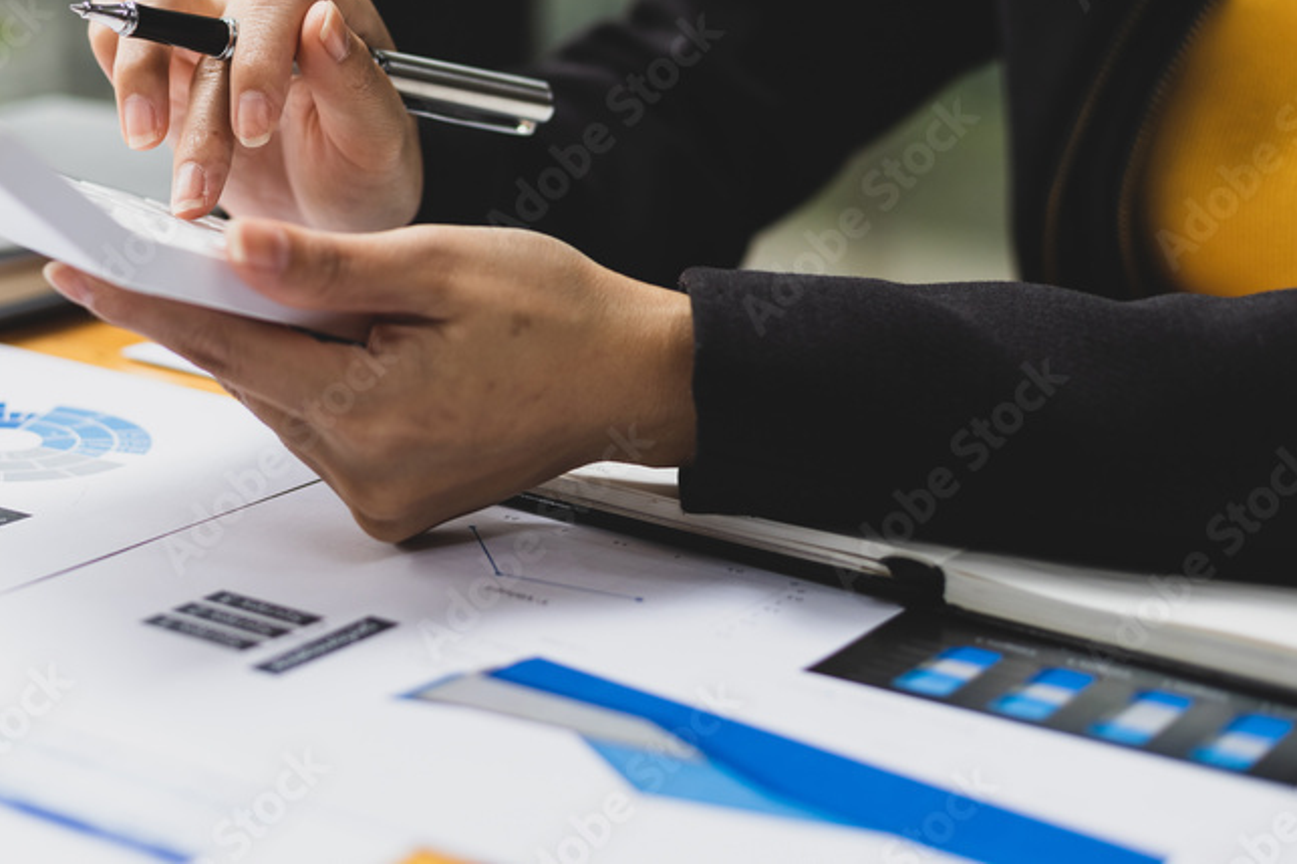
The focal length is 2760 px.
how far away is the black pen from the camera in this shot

80.2 cm

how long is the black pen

14.4 cm

